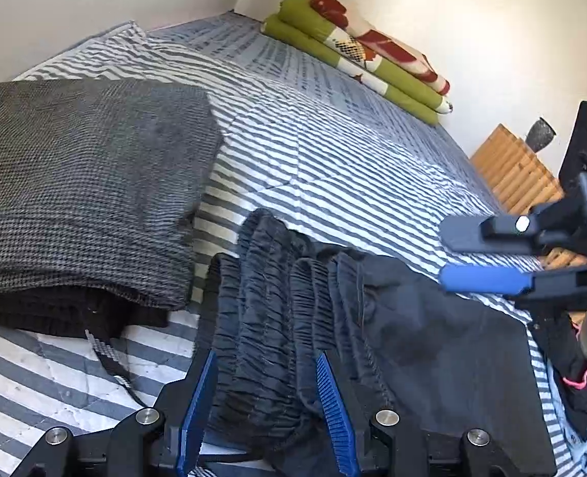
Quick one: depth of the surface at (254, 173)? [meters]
Approx. 0.367 m.
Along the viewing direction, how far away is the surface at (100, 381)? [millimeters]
Approx. 153 mm.
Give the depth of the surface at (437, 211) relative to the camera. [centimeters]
Approx. 59.1 cm.
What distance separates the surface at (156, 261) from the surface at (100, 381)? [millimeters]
Approx. 88 mm.
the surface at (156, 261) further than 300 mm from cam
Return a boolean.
False
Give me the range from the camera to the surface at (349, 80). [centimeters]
Approx. 113.3 cm.
